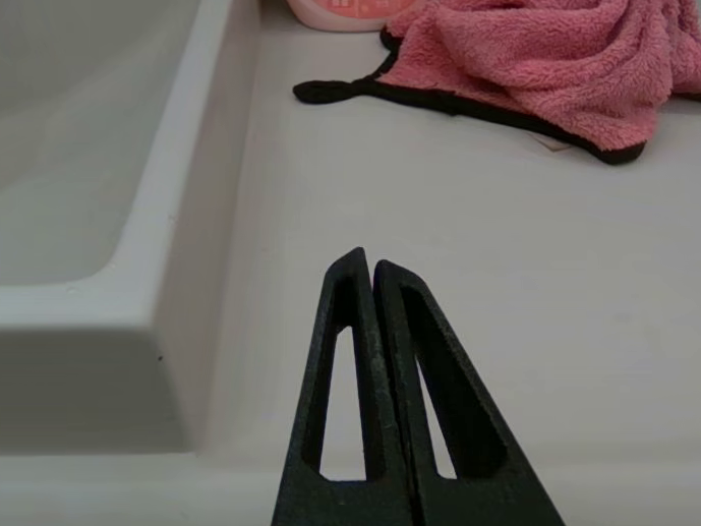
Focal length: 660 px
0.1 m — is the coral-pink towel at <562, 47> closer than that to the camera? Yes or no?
No
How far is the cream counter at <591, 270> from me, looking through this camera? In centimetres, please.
25.5 cm
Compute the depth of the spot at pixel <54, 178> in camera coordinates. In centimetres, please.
36.1 cm
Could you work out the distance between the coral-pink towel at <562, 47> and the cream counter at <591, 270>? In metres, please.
0.115 m
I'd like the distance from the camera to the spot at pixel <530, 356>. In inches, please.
8.8 in
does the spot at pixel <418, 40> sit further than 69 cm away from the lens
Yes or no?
No
